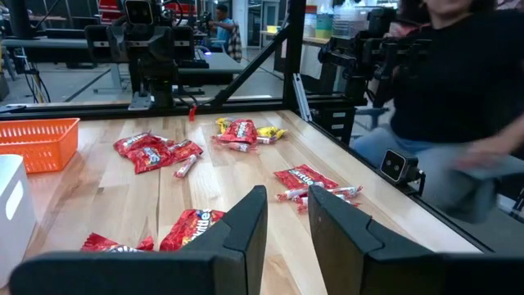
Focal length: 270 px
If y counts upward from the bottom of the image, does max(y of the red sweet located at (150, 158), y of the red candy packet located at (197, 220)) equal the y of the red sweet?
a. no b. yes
b.
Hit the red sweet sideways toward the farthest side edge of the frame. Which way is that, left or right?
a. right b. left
a.
